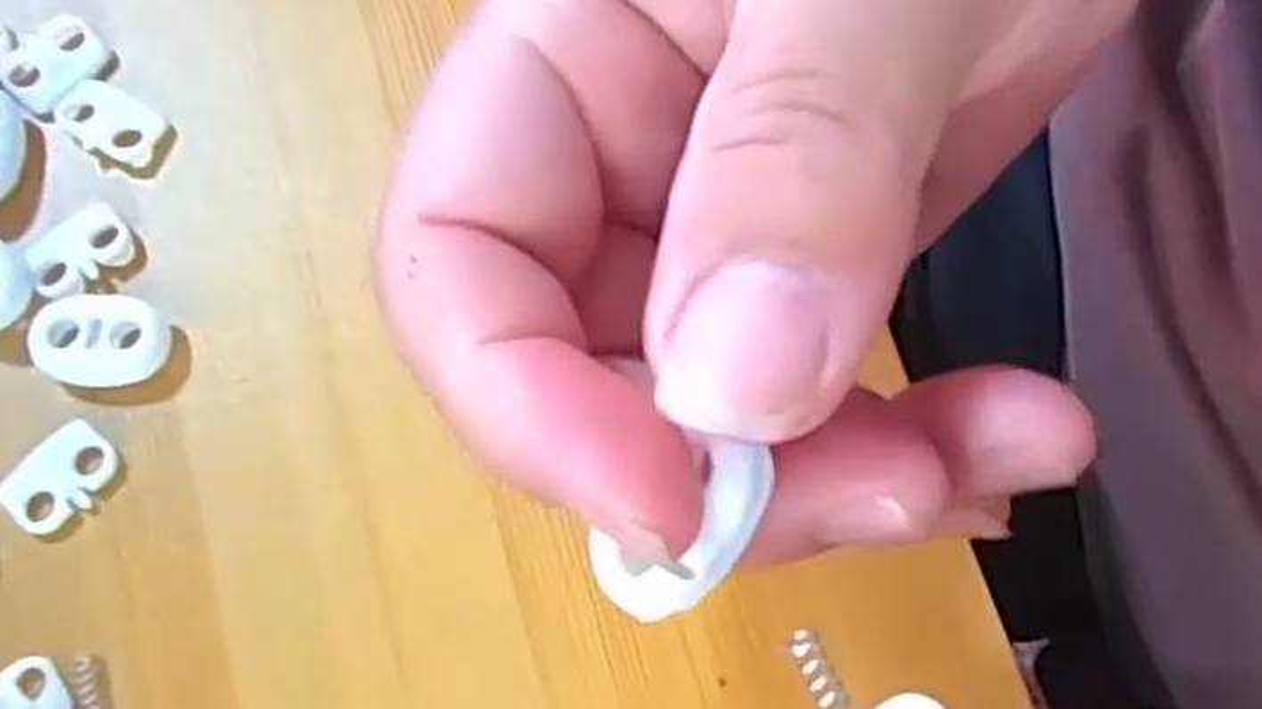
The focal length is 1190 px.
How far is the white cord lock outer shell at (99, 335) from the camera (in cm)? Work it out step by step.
Opposite edges: (26, 338), (172, 338)
Real size: about 2.4 cm
Apparent size = 172 - 26 = 146 px
Depth = focal length * real size / apparent size = 1190 * 2.4 / 146 = 19.6 cm
